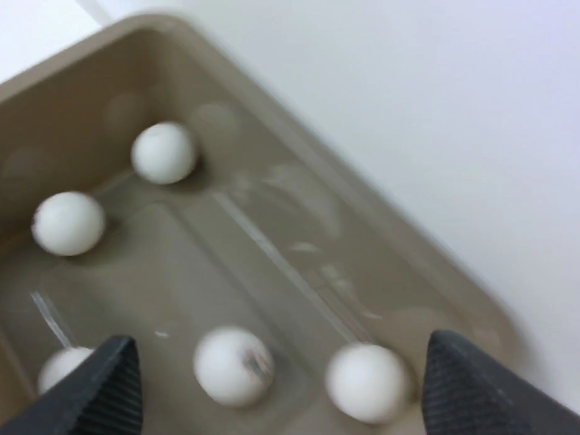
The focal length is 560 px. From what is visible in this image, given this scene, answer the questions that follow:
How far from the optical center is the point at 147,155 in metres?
0.37

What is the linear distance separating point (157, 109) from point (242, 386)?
0.20 meters

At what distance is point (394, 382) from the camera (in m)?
0.29

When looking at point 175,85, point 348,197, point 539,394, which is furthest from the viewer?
point 175,85

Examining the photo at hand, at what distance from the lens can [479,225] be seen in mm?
239

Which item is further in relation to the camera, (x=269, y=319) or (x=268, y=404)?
(x=269, y=319)

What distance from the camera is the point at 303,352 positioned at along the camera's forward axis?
33.2 centimetres

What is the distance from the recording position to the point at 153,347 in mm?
333

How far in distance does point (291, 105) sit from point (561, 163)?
0.15m

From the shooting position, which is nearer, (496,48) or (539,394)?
(539,394)

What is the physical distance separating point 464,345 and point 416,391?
216 mm

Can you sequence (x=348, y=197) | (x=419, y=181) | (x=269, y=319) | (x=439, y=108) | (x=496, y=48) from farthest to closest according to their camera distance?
(x=269, y=319), (x=348, y=197), (x=419, y=181), (x=439, y=108), (x=496, y=48)

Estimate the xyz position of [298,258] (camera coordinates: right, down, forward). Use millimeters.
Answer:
(5, 25, 348)

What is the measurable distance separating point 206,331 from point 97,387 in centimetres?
25.1

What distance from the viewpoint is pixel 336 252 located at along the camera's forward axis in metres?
0.31

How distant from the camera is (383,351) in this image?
29.8 centimetres

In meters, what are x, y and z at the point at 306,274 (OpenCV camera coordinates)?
(0.010, 0.036, 0.350)

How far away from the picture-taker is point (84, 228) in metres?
0.35

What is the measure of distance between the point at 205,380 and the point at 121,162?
17.6cm

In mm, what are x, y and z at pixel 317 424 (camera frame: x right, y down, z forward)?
(15, 114, 312)

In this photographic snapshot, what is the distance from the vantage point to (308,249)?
332 millimetres

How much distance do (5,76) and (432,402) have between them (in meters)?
0.45

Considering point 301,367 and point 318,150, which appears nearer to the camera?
point 318,150
